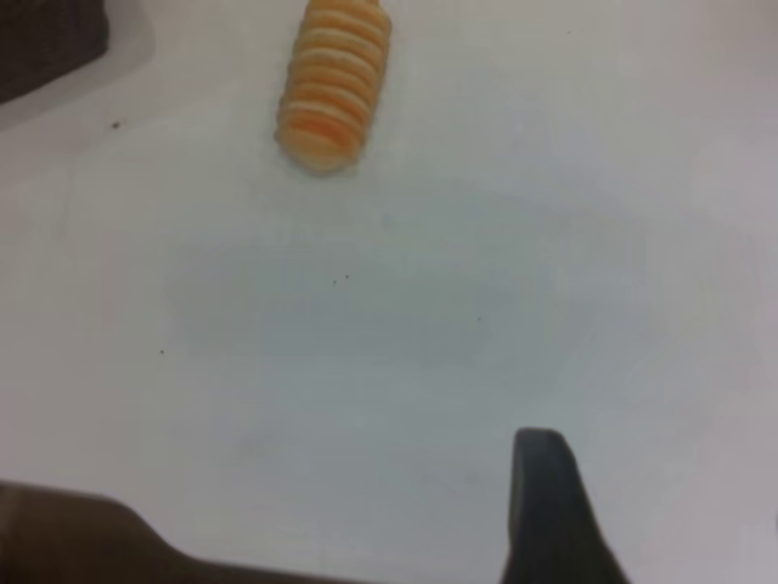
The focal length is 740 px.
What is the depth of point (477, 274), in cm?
48.1
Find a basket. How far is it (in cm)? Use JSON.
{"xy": [50, 37], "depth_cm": 48.8}
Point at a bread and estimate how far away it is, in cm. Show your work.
Location: (342, 48)
Opposite edges: (289, 71), (378, 93)
Apparent size = sqrt((378 - 289)^2 + (93 - 71)^2) = 92 px
True size: about 6.2 cm
Depth = focal length * true size / apparent size = 740 * 6.2 / 92 = 49.9 cm
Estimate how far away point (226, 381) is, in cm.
44.2
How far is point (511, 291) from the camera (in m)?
0.48
